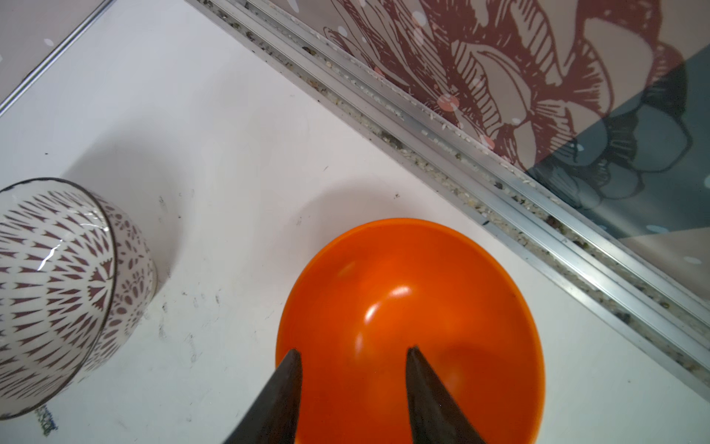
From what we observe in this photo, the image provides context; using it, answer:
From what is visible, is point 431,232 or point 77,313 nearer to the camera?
point 431,232

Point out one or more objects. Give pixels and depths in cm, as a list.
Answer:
- plain orange bowl (403, 307): 14.0 cm
- white lattice bowl (57, 292): 17.0 cm

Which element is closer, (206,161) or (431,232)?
(431,232)

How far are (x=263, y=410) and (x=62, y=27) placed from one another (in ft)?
1.356

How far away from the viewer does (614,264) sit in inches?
7.74

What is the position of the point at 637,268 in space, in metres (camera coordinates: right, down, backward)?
(0.220, 0.037, -0.193)

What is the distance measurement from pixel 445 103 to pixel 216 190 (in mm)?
203

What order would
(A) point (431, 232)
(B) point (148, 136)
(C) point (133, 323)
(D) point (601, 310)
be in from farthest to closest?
(B) point (148, 136) > (D) point (601, 310) > (C) point (133, 323) > (A) point (431, 232)

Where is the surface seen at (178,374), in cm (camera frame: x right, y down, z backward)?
(-12.0, 10.0, -17.0)

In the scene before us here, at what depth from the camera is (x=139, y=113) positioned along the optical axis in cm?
21.5

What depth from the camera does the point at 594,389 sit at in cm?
14.4

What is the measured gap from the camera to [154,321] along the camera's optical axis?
17.9 centimetres

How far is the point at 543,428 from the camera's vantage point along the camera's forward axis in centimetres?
14.3

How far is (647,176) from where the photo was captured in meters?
0.148

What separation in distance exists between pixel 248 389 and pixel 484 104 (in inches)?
9.97

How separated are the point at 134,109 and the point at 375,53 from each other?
0.218 m

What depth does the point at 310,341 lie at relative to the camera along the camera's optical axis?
0.121 meters

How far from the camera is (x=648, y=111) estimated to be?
0.403ft
